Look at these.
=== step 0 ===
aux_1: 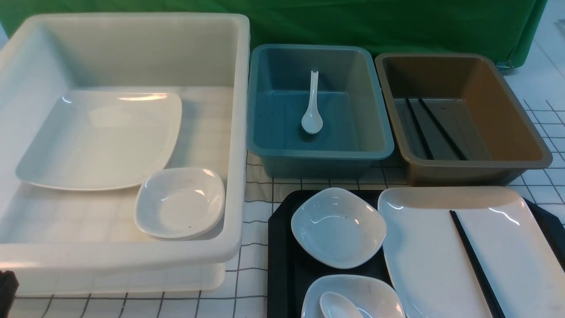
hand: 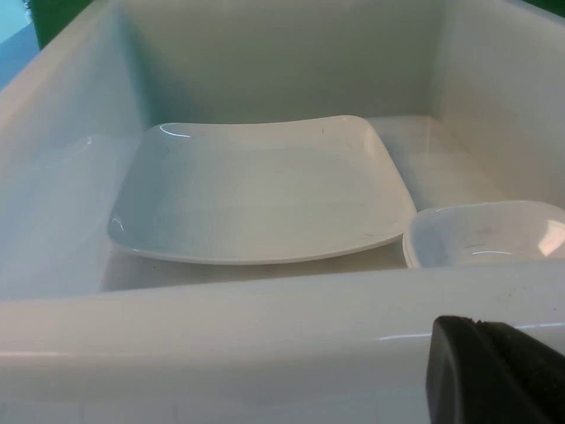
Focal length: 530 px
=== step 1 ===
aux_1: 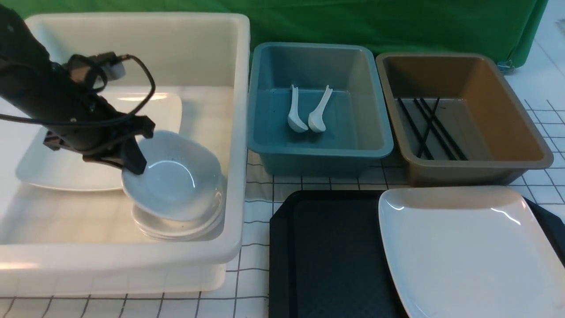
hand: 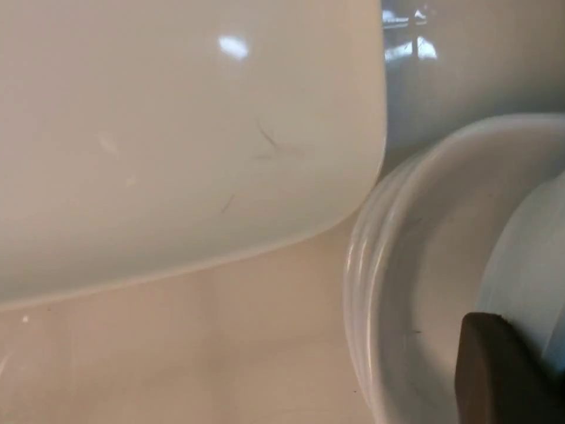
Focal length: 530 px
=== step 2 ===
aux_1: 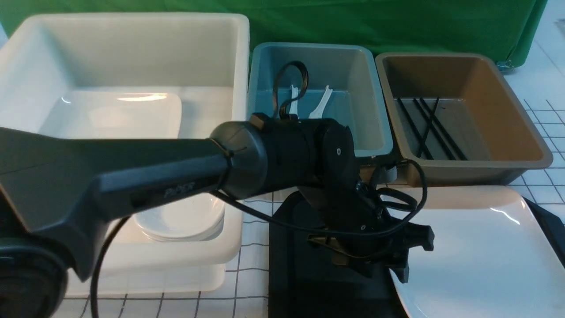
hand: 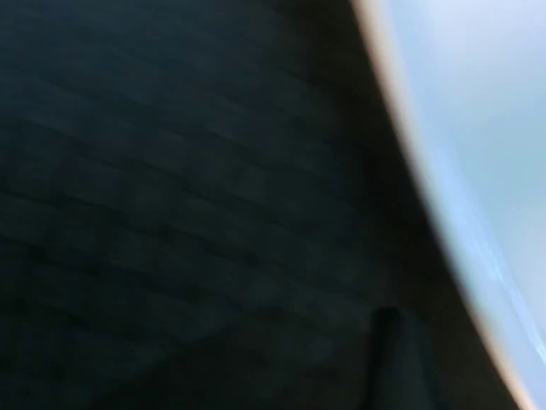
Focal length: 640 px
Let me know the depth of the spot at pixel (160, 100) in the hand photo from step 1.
Approximately 0.177 m

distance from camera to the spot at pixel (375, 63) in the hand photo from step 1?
Approximately 0.185 m

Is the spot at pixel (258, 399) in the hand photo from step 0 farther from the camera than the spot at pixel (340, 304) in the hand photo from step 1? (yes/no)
No

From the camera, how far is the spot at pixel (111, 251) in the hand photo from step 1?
Approximately 0.176 m

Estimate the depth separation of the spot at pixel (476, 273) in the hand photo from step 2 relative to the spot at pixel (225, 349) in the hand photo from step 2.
Approximately 0.030 m

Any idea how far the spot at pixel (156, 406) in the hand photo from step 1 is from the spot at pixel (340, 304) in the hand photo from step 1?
Approximately 0.076 m

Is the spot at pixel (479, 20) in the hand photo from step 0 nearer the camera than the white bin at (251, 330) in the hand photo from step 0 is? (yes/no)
No

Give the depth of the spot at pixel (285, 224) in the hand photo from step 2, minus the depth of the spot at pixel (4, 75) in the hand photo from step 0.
-0.628 m

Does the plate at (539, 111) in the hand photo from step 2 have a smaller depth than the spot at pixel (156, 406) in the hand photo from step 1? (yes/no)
Yes

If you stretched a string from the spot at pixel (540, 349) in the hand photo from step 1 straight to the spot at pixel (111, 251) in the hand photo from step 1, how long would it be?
Approximately 0.131 m

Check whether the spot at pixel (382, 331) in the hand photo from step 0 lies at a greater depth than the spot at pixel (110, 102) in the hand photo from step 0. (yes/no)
No

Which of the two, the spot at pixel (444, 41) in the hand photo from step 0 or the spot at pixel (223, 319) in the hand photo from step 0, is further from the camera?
The spot at pixel (444, 41) in the hand photo from step 0

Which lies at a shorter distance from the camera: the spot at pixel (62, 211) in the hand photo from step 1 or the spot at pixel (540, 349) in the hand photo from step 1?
The spot at pixel (540, 349) in the hand photo from step 1

